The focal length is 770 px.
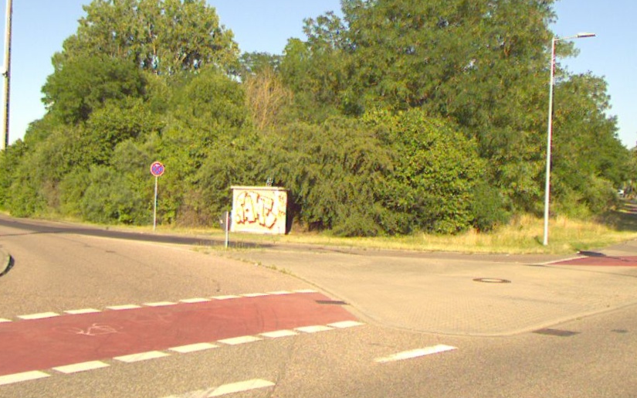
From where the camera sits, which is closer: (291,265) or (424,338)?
(424,338)

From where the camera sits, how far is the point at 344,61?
47.5m

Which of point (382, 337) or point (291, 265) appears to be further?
point (291, 265)

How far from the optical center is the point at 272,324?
9.49 m

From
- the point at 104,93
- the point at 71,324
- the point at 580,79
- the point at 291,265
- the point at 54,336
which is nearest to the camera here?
the point at 54,336

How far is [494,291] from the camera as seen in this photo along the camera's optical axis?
47.5 feet

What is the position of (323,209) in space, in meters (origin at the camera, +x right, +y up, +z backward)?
(0.17, -0.47, -34.62)

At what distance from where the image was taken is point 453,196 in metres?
34.7

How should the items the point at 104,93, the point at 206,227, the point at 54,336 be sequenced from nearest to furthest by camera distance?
the point at 54,336
the point at 206,227
the point at 104,93

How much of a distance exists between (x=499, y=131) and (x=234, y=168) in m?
13.4

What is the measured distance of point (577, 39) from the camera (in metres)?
48.7

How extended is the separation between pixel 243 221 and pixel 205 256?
15.2m

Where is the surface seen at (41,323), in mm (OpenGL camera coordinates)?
(-3343, -1446, -8912)

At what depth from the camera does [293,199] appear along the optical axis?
130 feet

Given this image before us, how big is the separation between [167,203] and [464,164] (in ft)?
47.6

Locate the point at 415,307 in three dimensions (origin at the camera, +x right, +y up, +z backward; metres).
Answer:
(1.42, -1.58, -11.73)

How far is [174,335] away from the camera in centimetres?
846

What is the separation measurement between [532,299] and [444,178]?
21055 millimetres

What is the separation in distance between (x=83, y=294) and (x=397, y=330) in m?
4.89

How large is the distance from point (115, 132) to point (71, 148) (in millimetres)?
2663

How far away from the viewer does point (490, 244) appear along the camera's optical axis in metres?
31.1

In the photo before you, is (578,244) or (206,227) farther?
(206,227)

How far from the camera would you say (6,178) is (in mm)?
56478
